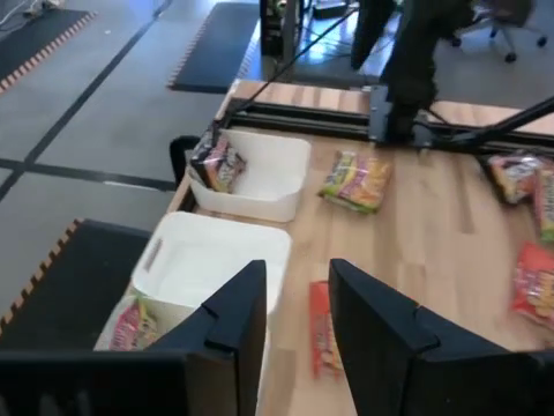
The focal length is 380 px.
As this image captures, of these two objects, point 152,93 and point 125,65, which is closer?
point 152,93

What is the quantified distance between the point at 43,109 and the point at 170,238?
2386 mm

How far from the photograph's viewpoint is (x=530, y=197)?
0.694 metres

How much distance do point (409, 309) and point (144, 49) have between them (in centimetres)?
339.5

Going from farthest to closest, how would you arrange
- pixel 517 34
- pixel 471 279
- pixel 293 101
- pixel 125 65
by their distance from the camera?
pixel 517 34, pixel 125 65, pixel 293 101, pixel 471 279

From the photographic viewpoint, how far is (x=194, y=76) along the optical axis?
2688mm

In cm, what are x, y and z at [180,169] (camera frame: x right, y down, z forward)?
(-20.5, -8.2, 78.5)

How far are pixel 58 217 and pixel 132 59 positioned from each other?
65.27 inches

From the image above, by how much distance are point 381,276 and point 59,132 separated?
7.505 feet

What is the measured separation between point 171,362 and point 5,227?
2.126m

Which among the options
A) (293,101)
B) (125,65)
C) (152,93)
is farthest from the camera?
(125,65)

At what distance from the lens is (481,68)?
9.629ft

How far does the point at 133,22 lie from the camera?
11.084 ft

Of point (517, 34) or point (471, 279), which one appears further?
point (517, 34)

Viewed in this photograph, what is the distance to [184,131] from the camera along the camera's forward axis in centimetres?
223.5

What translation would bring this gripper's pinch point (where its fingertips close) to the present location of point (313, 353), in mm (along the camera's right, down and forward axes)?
(41, 170, 380)

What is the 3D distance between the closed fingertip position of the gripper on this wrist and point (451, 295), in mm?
538

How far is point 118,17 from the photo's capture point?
11.263ft

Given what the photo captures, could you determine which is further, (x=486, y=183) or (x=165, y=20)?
(x=165, y=20)

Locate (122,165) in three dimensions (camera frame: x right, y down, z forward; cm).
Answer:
(-85.1, -23.2, 202.1)

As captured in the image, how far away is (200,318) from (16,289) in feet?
5.977

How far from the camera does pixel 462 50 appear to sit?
3.148m

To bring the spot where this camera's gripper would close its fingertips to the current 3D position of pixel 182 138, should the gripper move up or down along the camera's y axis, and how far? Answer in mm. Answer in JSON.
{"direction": "up", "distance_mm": 158}

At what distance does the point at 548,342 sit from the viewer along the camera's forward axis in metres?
0.520

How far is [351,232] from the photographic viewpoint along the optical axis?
2.125 ft

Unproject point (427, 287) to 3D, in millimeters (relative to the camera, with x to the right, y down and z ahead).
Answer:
(229, 121, 578)

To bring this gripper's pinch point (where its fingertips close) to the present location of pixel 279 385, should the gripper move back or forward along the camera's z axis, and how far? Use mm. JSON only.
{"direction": "forward", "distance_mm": 368}
